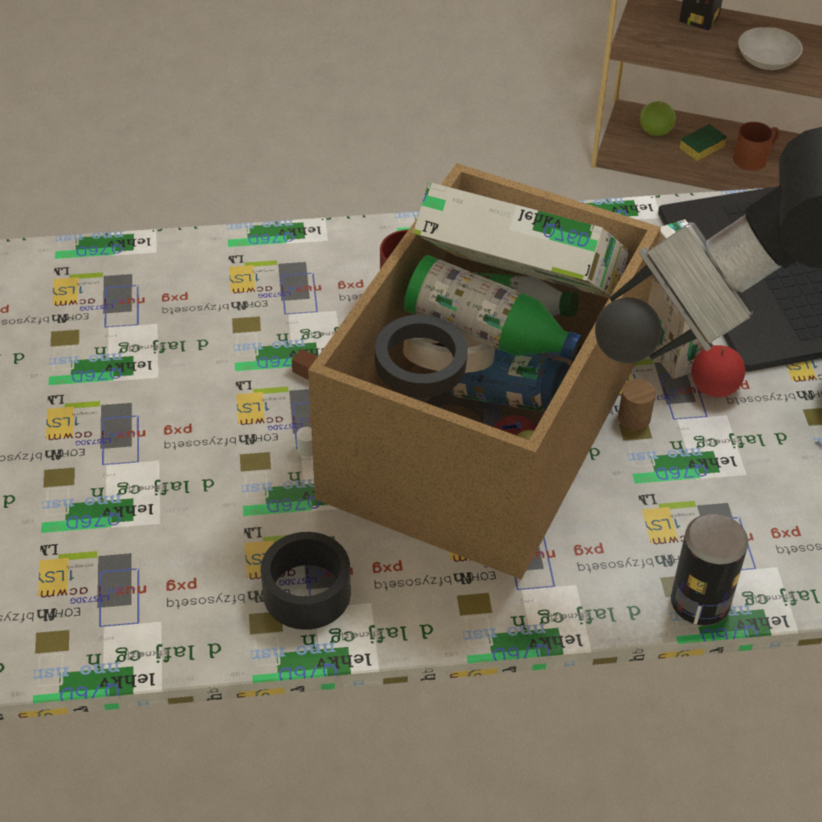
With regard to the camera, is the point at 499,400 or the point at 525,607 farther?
the point at 499,400

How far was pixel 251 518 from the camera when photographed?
181.8 cm

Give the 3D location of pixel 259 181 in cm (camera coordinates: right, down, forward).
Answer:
(-33.6, -51.0, 351.0)

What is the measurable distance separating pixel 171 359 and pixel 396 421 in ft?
1.42

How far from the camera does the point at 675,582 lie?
1716mm

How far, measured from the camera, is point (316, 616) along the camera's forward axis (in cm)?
170.1

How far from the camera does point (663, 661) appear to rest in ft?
8.82

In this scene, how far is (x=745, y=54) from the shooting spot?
3.28 meters

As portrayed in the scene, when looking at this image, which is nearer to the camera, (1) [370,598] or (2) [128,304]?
(1) [370,598]

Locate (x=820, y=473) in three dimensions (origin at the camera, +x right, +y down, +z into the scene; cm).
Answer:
(48.5, 7.4, 187.3)

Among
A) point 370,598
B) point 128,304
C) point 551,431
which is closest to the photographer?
point 551,431

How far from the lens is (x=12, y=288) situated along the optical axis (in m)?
2.06

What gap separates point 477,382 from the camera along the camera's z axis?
72.92 inches

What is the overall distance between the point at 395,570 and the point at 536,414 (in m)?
0.29

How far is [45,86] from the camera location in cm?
372.8

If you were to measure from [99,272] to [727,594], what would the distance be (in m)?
0.93

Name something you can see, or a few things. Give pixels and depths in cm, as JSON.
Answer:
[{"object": "cap", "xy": [304, 441], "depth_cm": 186.0}, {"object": "jar", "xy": [514, 381], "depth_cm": 182.9}]

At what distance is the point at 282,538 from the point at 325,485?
99mm
